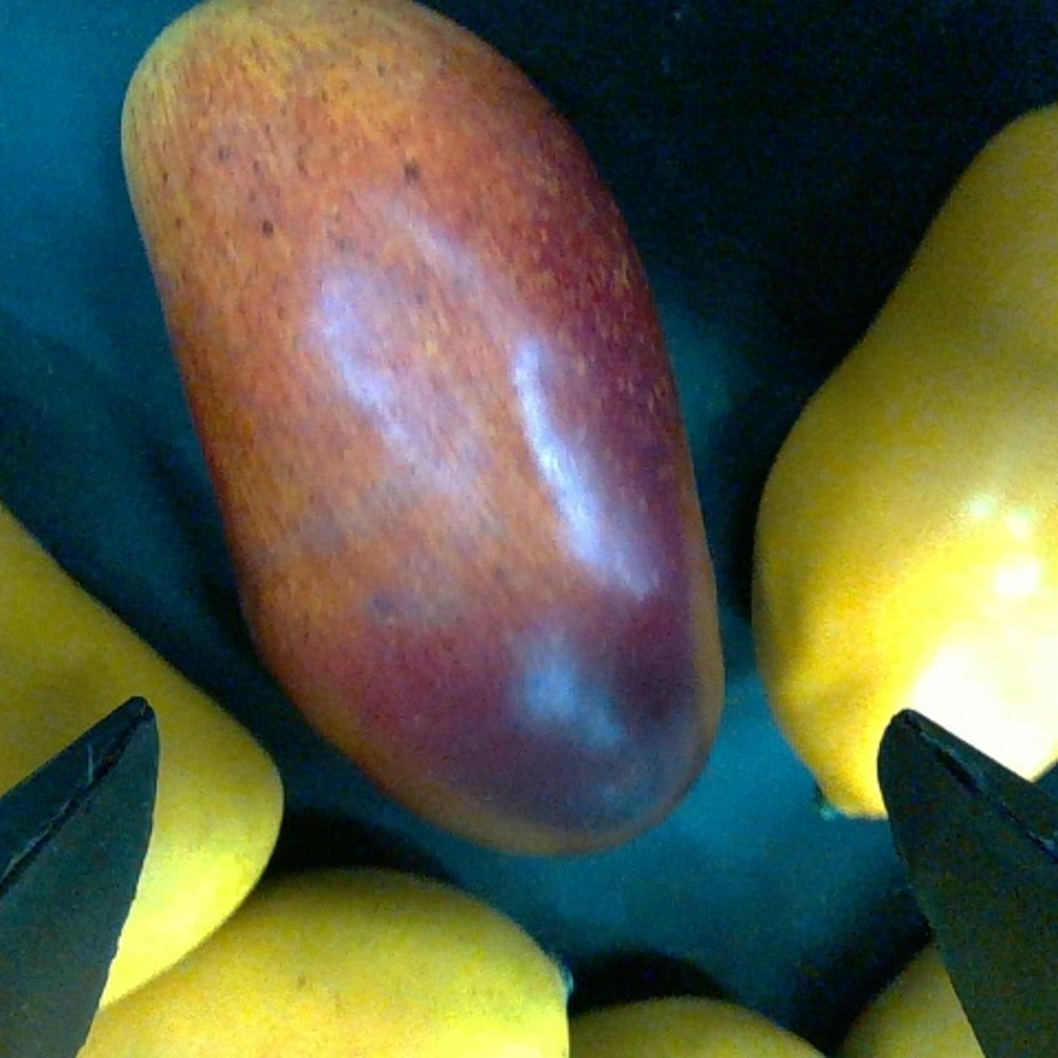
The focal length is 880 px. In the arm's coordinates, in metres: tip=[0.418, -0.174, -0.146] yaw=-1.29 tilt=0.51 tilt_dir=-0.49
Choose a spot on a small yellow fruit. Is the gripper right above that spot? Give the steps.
Small yellow fruit: pixel (340, 964)
Spot straight below the gripper: (507, 730)
Error right in the image ≈ -0.014 m
Error up in the image ≈ -0.043 m
Image right, in the arm's axes = (cos(yaw), sin(yaw)) = (cos(-1.29), sin(-1.29)) = (0.277, -0.961)
Image up, in the arm's axes = (-sin(yaw), cos(yaw)) = (0.961, 0.277)
Move = error right × image right + error up × image up = -0.014 × (0.277, -0.961) + (-0.043) × (0.961, 0.277) = (-0.045, 0.002) m
Goal = tip + move = (0.418, -0.174) + (-0.045, 0.002) = (0.373, -0.172) m
Length of the move = √((-0.045)² + 0.002²) = 0.045 m
Lined up (within 0.02 m)? 0.045 ≥ 0.02, so no
